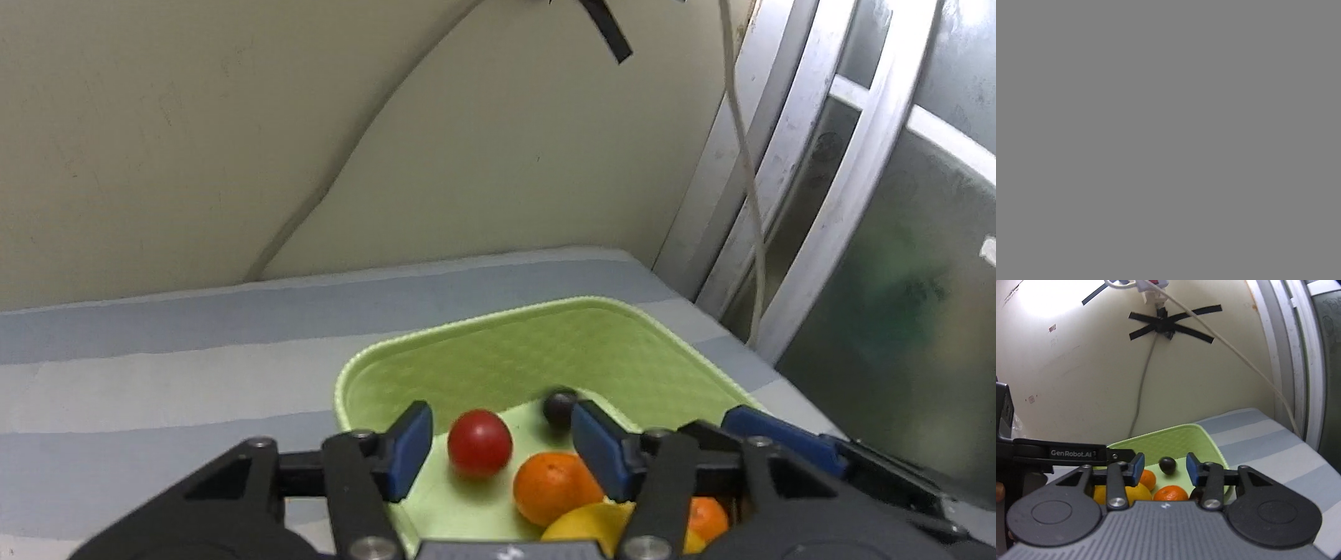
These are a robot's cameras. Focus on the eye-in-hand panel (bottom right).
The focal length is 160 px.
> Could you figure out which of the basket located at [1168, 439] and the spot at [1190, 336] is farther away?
The spot at [1190, 336] lies farther out.
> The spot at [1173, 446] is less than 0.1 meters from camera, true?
No.
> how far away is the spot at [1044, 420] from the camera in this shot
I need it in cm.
Estimated at 45.9 centimeters.
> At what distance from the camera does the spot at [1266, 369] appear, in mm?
Maybe 360 millimeters.
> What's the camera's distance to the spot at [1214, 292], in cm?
It's about 30.1 centimeters away.
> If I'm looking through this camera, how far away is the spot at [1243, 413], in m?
It's 0.358 meters away.
